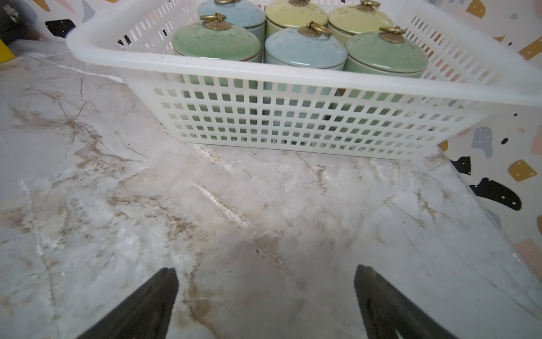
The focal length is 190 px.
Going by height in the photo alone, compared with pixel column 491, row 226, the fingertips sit lower.
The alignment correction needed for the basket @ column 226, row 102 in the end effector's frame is 35 mm to the left and 63 mm up.
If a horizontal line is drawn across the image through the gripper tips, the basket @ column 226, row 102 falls above it.
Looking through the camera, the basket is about 157 mm away.
